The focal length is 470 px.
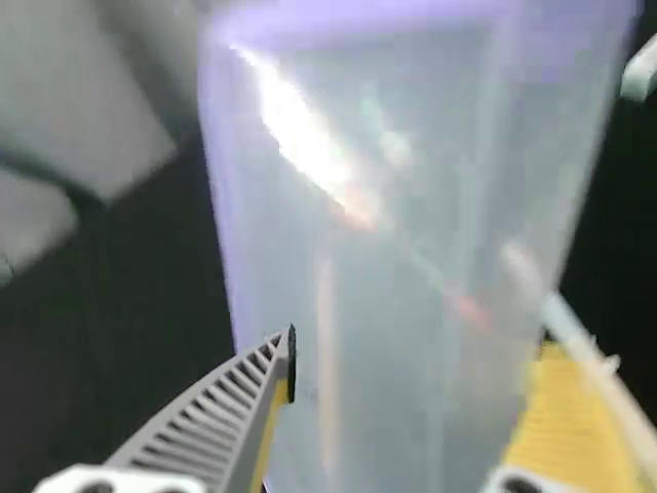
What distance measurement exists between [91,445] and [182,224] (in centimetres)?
18.6

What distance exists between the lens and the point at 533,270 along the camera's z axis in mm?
246

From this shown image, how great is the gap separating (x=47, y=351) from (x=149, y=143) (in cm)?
29.7

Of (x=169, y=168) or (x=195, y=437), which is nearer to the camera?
(x=195, y=437)

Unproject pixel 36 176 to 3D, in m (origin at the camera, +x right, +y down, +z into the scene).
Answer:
(-0.336, -0.079, 0.561)

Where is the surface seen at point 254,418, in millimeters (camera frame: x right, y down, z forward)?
(-12, 35, 93)

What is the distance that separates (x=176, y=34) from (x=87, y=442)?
0.519 m

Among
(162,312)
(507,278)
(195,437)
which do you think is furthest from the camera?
(162,312)

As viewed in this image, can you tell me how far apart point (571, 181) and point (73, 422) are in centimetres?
35.7

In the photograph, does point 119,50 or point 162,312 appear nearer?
point 162,312

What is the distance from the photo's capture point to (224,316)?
330 millimetres

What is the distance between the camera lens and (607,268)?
0.247m

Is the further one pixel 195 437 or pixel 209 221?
pixel 209 221

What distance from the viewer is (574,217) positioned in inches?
10.24

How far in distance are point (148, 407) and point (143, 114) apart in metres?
0.389

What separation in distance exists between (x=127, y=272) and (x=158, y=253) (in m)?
0.031

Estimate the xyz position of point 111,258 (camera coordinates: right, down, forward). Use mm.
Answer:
(-186, 14, 425)

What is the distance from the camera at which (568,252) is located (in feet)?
0.841

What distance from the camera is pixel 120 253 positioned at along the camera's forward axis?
425 millimetres

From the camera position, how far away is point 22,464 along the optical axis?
321 mm

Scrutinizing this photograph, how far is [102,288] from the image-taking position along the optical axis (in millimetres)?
404

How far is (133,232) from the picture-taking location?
1.434 ft

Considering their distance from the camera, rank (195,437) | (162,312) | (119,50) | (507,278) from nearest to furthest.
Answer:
(195,437) < (507,278) < (162,312) < (119,50)
